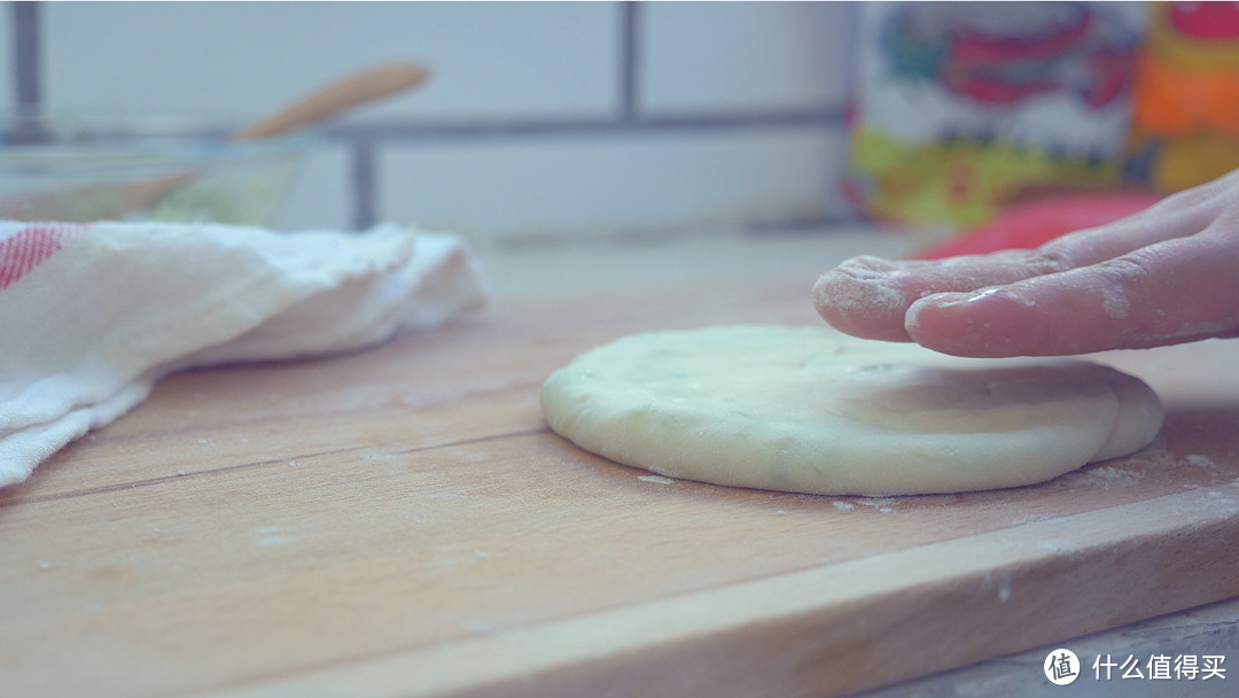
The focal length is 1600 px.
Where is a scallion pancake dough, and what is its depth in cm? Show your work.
Pixel: (844, 415)
Edges: (542, 400), (1156, 424)
Apparent size = sqrt((1156 - 542)^2 + (424 - 400)^2) = 614 px
Physical size: about 12.5 cm
Distance = focal length * physical size / apparent size = 1600 * 12.5 / 614 = 32.6 cm
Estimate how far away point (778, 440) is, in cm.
30.8
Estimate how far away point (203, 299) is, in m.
0.36
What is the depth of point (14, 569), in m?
0.28
